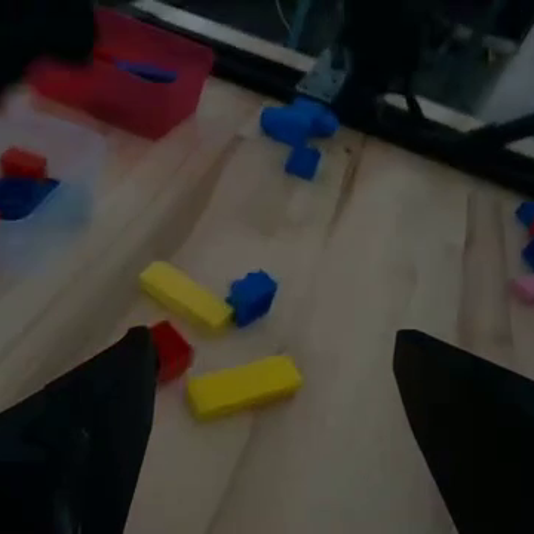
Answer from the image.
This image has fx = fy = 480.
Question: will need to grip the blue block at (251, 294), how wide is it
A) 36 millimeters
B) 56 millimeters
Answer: A)

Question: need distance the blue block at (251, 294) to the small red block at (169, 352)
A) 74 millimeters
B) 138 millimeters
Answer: A)

